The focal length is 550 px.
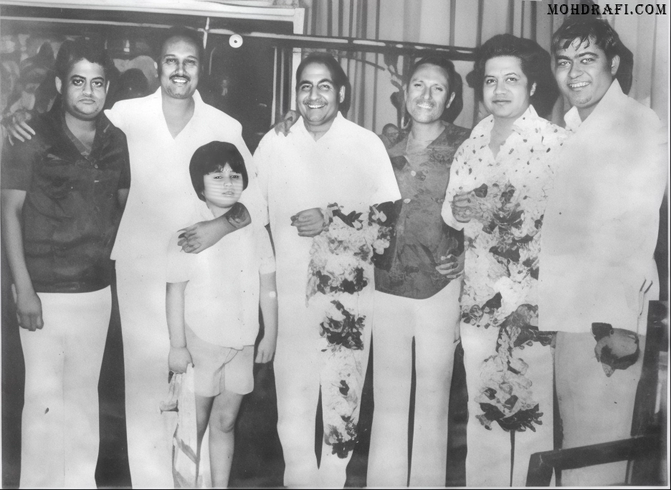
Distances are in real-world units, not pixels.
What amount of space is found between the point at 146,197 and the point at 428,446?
3.70ft

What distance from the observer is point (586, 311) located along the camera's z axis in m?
1.71

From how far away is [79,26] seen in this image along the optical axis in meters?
1.61

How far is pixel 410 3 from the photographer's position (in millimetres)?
1692

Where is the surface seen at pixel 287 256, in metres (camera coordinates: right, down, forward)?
(-0.14, 0.03, 1.66)

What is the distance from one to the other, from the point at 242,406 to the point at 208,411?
10 cm

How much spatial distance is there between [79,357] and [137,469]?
0.38 meters

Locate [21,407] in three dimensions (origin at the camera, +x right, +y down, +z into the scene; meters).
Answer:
(-0.93, 0.48, 1.64)

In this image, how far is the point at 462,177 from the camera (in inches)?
66.2

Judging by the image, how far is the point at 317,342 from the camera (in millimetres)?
1664

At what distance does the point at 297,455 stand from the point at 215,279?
0.59 m

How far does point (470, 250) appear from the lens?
5.51 feet

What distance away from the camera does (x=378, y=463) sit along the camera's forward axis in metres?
1.68

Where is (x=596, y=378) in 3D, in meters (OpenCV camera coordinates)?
(0.81, 0.42, 1.72)

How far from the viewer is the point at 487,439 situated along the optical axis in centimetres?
170

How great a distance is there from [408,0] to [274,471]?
1.49 m

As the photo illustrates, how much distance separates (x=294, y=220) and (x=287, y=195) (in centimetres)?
8

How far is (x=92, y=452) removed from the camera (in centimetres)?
165
